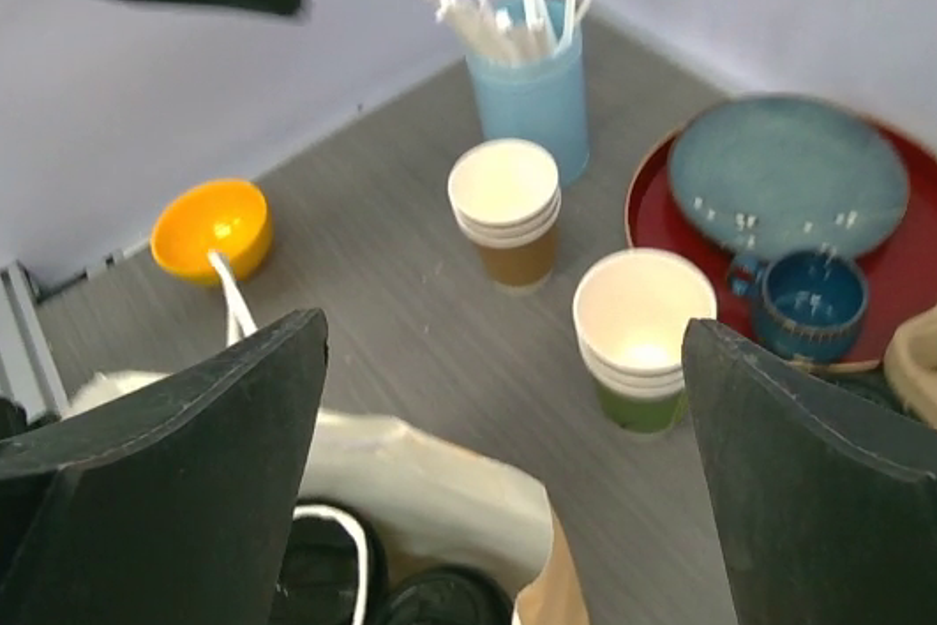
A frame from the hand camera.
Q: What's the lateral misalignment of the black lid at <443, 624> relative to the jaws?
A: 3.3cm to the left.
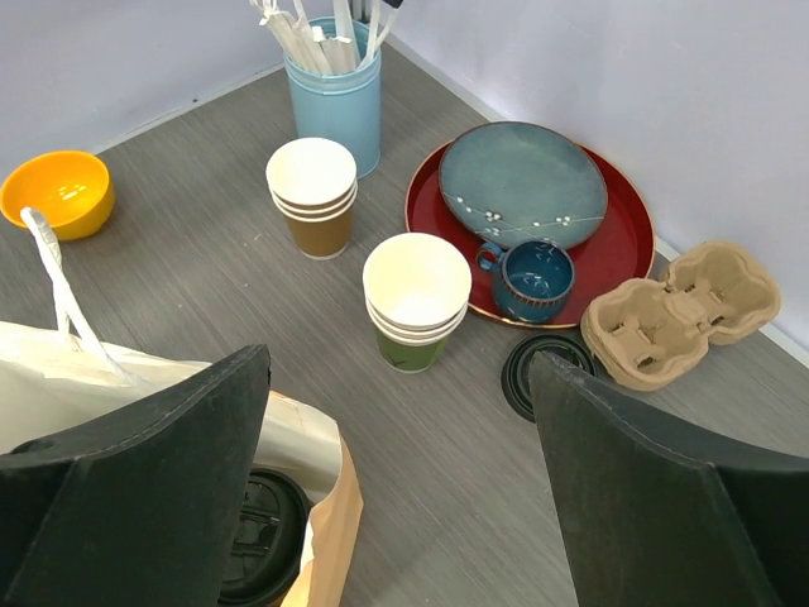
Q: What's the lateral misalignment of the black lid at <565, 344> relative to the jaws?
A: 15.7cm to the right.
